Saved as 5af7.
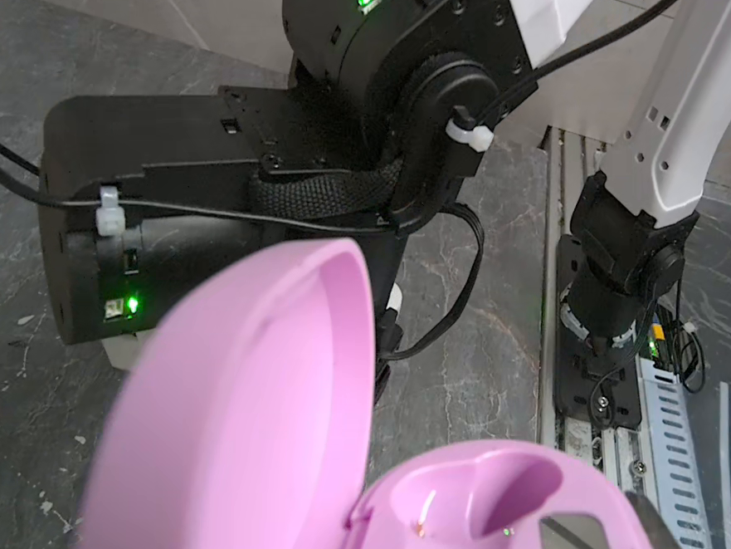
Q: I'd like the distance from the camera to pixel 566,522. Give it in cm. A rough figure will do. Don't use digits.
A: Seven centimetres
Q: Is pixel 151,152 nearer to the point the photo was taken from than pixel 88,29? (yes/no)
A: Yes
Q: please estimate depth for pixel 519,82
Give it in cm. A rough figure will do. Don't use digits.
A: Nineteen centimetres
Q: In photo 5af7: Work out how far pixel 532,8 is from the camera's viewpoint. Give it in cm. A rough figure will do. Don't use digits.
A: Seventeen centimetres
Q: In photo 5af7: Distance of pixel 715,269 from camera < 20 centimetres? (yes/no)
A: No
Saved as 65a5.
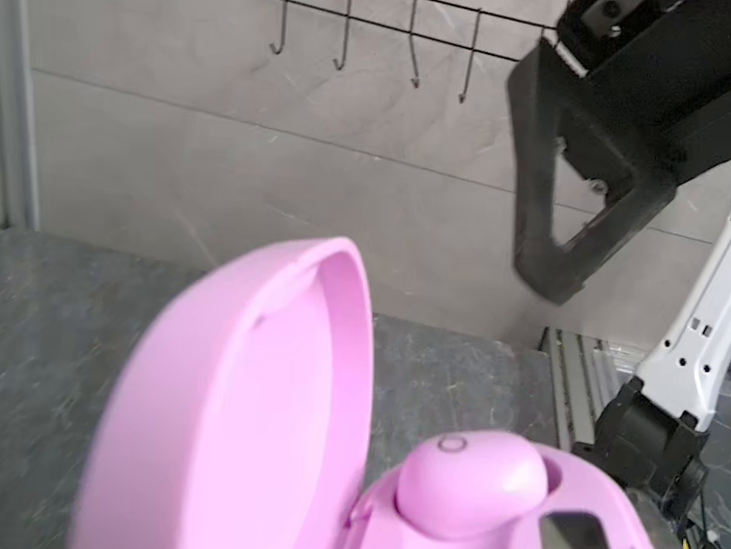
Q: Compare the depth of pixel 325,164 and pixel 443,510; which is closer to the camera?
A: Pixel 443,510
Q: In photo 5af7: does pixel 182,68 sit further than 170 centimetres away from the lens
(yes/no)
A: No
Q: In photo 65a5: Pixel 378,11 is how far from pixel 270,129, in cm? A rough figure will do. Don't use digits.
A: Twenty centimetres
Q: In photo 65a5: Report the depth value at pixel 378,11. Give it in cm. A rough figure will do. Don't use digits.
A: Sixty-five centimetres
